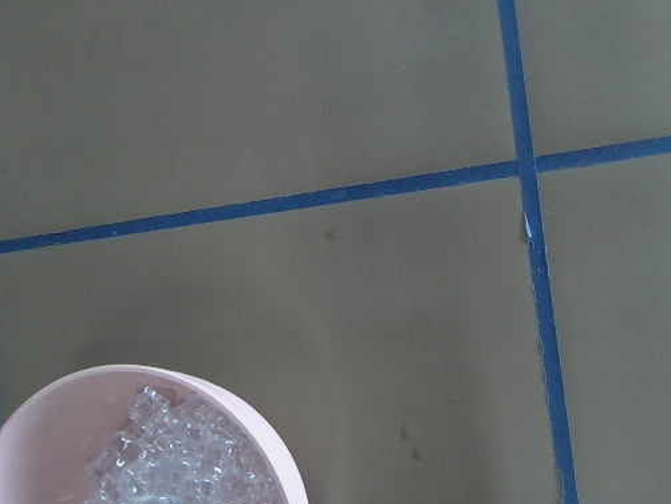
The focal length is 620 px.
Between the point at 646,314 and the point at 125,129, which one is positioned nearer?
the point at 646,314

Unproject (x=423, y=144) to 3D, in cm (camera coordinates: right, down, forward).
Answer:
(5.7, -7.0, 40.1)

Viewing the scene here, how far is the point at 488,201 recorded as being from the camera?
38.6 cm

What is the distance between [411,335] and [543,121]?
157 millimetres

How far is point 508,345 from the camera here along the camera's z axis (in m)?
0.376

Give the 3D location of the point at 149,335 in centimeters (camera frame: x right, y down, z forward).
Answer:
(-13.2, 5.9, 44.4)

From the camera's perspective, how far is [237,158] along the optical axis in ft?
1.431

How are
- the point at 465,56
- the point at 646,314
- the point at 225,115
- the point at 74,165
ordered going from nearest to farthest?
the point at 646,314 → the point at 465,56 → the point at 225,115 → the point at 74,165

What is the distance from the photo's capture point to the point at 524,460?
1.206ft

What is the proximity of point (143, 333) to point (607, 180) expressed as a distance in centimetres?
32.6

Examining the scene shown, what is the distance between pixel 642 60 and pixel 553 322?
0.547 ft

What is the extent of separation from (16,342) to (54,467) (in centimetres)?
12.3

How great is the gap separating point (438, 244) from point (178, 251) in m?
0.183

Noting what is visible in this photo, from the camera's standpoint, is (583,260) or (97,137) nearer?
(583,260)

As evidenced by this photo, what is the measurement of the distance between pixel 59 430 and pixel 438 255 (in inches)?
10.06

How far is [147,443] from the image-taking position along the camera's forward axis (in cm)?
38.8

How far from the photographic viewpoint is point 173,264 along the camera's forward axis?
444 millimetres

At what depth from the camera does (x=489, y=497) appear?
0.371 m

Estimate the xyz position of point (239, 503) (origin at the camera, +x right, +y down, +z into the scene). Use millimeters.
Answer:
(-57, 148, 366)

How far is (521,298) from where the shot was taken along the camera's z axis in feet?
1.233

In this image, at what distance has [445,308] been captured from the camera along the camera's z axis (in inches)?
15.28

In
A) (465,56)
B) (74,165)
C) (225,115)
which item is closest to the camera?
(465,56)

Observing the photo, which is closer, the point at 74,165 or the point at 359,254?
the point at 359,254
